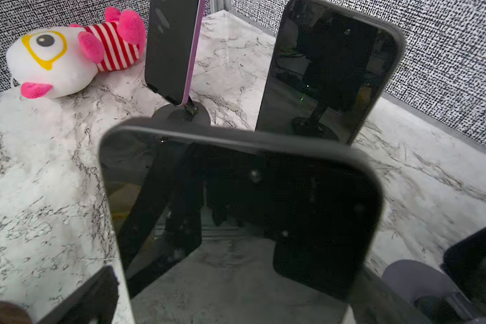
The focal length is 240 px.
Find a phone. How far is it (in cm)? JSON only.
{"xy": [338, 50], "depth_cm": 13.1}
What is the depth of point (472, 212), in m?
0.241
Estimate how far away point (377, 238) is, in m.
0.227
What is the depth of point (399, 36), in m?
0.110
